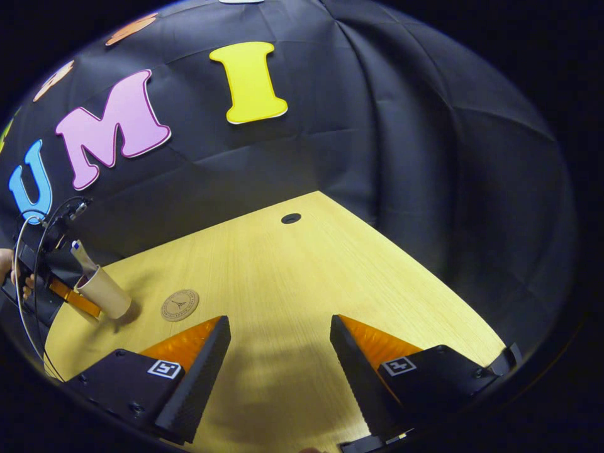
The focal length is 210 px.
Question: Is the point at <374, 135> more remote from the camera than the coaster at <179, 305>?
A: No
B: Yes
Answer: B: Yes

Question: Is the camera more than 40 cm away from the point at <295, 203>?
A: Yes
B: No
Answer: A: Yes

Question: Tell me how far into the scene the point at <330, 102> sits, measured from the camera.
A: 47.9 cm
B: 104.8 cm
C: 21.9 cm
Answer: A: 47.9 cm

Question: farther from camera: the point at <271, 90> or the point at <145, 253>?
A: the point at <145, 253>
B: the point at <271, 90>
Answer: A: the point at <145, 253>

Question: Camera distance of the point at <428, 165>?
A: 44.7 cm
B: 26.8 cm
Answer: A: 44.7 cm

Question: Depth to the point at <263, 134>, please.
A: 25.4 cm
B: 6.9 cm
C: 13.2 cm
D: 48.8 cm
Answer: D: 48.8 cm

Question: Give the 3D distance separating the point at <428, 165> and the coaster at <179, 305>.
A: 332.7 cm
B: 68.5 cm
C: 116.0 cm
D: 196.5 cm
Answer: B: 68.5 cm

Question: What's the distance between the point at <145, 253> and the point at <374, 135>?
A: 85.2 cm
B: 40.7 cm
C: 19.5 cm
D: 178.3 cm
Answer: A: 85.2 cm

